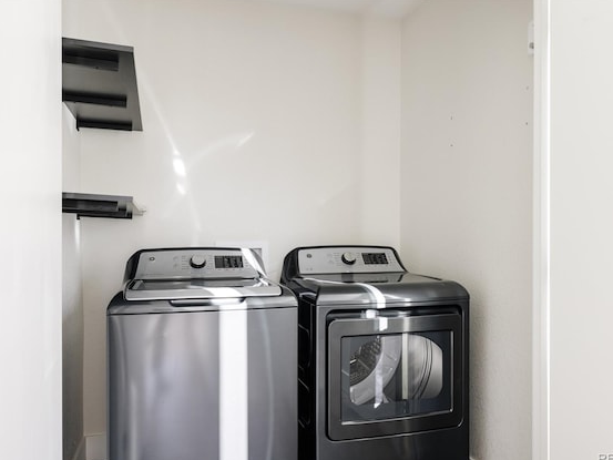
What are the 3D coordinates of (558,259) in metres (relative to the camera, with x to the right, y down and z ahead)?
(0.66, 0.08, 1.23)

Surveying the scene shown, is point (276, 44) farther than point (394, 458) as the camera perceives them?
Yes

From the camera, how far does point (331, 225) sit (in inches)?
95.4

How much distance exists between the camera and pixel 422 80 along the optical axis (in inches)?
90.2

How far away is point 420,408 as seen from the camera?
175cm

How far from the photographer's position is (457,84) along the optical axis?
1999mm

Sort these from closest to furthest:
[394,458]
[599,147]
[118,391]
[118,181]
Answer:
[599,147], [118,391], [394,458], [118,181]

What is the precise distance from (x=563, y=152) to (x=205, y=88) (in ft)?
5.28

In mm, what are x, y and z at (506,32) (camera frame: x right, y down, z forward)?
(720, -711, 1703)

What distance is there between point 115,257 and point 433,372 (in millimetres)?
1438

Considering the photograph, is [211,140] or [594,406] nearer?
[594,406]

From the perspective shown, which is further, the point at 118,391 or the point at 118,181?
the point at 118,181

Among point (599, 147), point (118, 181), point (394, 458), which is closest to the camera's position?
point (599, 147)

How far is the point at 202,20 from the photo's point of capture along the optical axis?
2249 millimetres

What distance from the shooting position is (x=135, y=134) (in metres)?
2.16

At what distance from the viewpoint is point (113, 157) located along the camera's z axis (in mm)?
2140

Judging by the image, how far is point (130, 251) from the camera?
84.8 inches

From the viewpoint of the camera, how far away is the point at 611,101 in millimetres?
1069

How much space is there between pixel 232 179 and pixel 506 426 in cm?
155

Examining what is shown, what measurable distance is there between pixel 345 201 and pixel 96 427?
1.56m

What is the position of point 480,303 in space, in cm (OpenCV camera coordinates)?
(68, 29, 185)

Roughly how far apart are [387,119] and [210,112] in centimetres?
92

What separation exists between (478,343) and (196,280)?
1.14 metres
